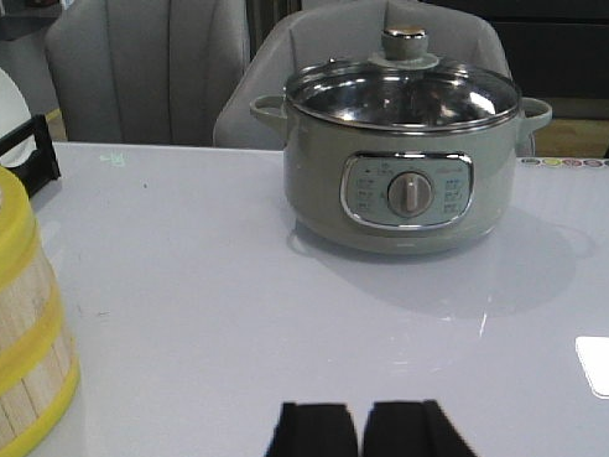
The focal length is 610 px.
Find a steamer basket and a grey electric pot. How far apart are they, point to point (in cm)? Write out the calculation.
Steamer basket: pixel (20, 368), depth ~ 38.6 cm
Grey electric pot: pixel (402, 136), depth ~ 53.0 cm
Offset across the image ~ 31.0 cm
Depth offset = 53.0 - 38.6 = 14.4 cm
Total distance = sqrt(offset across the image**2 + depth offset**2) = sqrt(31.0**2 + 14.4**2) = 34.2 cm
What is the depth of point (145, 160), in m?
0.81
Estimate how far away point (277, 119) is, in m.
0.61
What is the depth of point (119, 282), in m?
0.58
